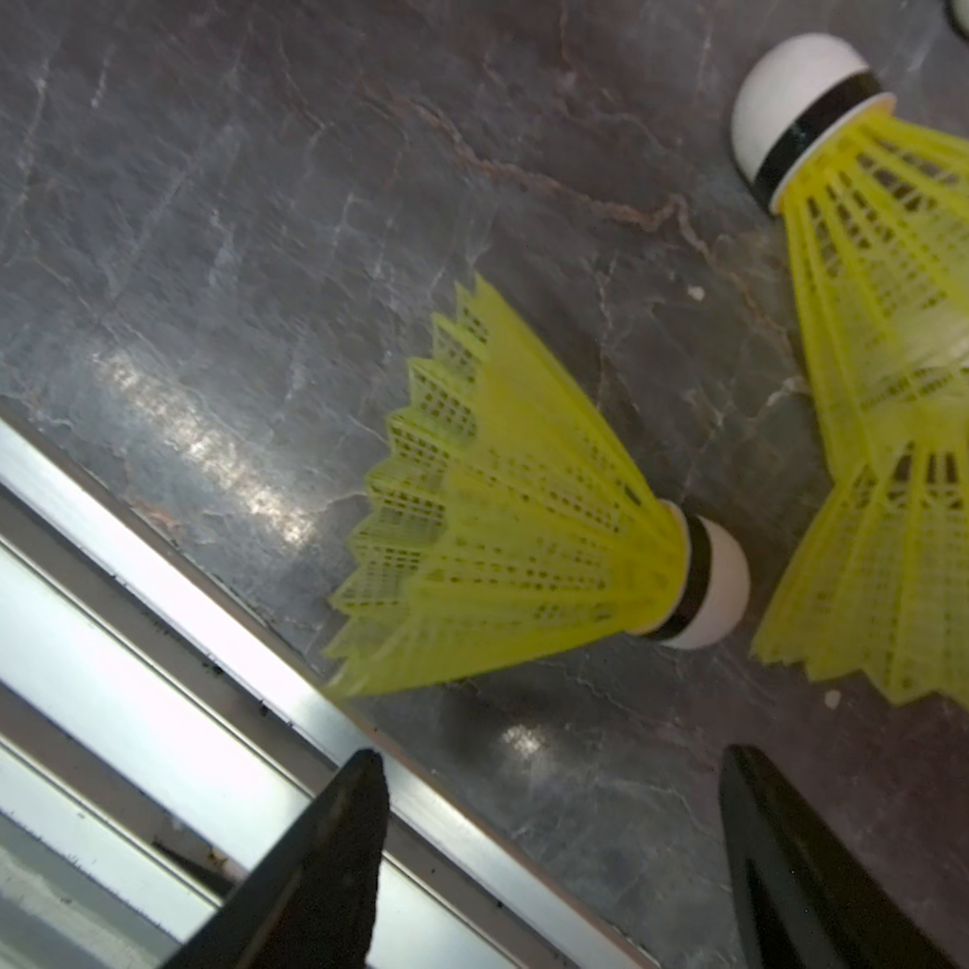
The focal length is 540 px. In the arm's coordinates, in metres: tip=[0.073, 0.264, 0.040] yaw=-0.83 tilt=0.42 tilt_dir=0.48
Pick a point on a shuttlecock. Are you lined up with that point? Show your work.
Shuttlecock: at (893, 179)
Spot straight below the gripper: (538, 695)
Offset right in the image: about 0.062 m
Offset up in the image: about 0.102 m
Image right, in the arm's axes = (cos(yaw), sin(yaw)) = (cos(-0.83), sin(-0.83)) = (0.675, -0.738)
Image up, in the arm's axes = (-sin(yaw), cos(yaw)) = (0.738, 0.675)
Move = offset right * image right + offset up * image up = 0.062 * (0.675, -0.738) + 0.102 * (0.738, 0.675) = (0.117, 0.023) m
Goal = tip + move = (0.073, 0.264) + (0.117, 0.023) = (0.190, 0.287) m
Length of the move = sqrt(0.117^2 + 0.023^2) = 0.119 m
Lined up (within 0.02 m)? 0.119 >= 0.02, so no
